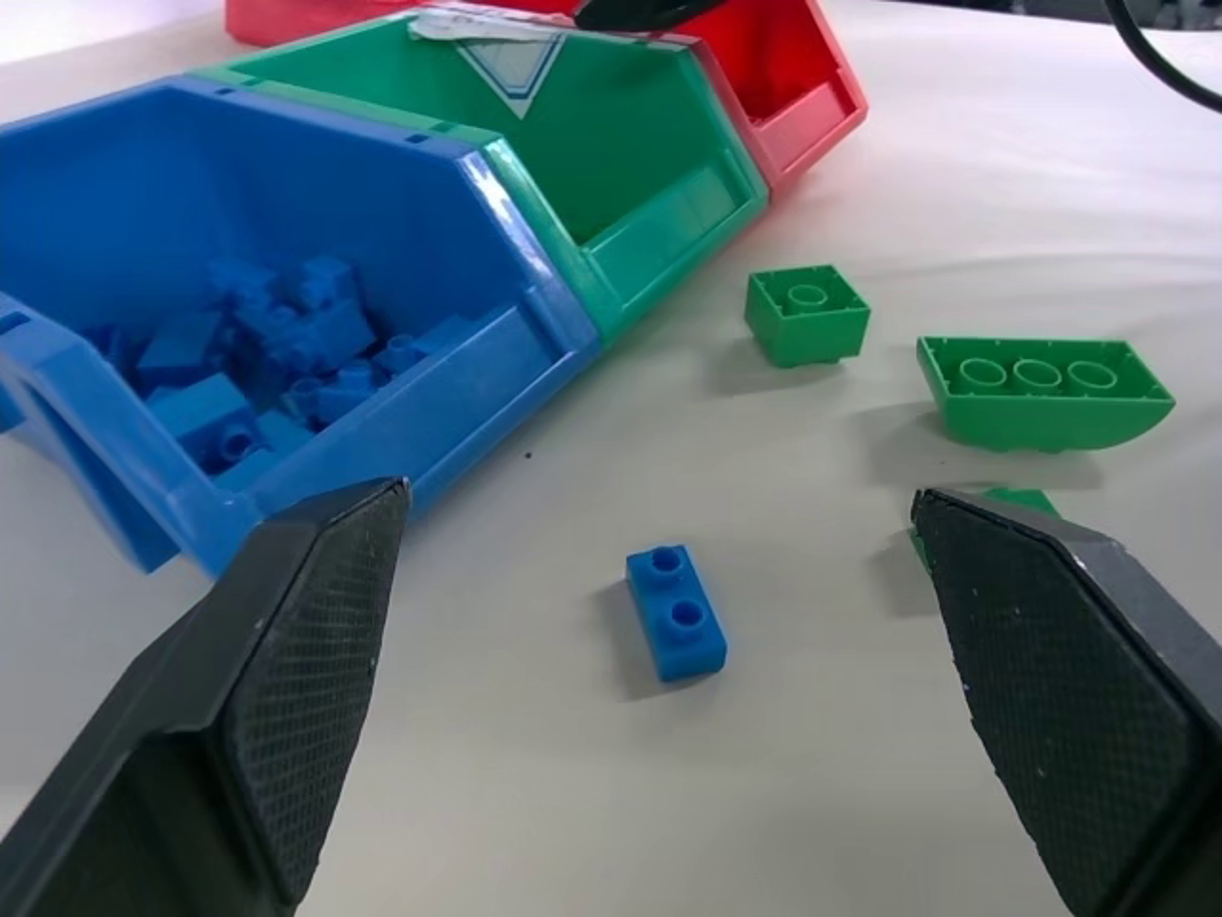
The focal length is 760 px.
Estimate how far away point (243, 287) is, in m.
0.26
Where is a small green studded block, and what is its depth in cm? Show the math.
Pixel: (808, 316)
Edge pixels: (747, 322), (869, 309)
Span in the image = sqrt((869 - 747)**2 + (322 - 309)**2) = 123 px
True span ~ 4.2 cm
Depth = focal length * true span / span in the image = 760 * 4.2 / 123 = 26.0 cm
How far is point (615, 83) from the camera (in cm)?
29.6
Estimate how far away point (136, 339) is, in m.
0.25
